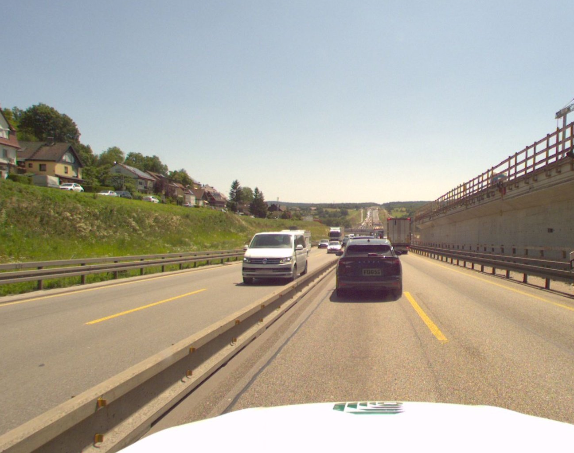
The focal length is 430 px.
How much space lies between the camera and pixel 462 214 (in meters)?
38.1

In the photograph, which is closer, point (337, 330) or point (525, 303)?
point (337, 330)

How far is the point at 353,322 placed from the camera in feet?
26.0

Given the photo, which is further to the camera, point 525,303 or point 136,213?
point 136,213

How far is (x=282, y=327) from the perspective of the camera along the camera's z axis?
7.84 m

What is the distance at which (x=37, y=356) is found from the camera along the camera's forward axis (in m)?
6.40

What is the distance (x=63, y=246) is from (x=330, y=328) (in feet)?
93.4

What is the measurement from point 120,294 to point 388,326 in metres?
9.22

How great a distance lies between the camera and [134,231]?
45.7 metres

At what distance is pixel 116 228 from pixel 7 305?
31336 millimetres

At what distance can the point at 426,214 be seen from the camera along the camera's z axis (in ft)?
195

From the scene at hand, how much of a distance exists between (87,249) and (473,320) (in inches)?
1201

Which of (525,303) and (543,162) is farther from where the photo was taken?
(543,162)

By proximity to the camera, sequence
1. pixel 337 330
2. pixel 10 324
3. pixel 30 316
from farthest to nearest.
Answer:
pixel 30 316, pixel 10 324, pixel 337 330

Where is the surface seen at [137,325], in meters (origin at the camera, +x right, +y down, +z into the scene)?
(-2.67, 1.83, 8.60)

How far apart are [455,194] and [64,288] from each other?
111 ft

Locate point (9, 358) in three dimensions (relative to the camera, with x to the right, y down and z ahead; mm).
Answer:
(-3553, 1730, 6386)

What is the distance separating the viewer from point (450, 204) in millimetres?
41973

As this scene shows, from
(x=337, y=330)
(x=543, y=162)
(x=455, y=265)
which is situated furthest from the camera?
(x=455, y=265)

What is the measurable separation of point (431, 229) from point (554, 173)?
46.3 meters

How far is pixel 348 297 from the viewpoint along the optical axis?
37.4 ft

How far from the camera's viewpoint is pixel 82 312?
411 inches

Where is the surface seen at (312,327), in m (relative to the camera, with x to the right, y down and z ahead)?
(0.52, 1.78, 7.65)
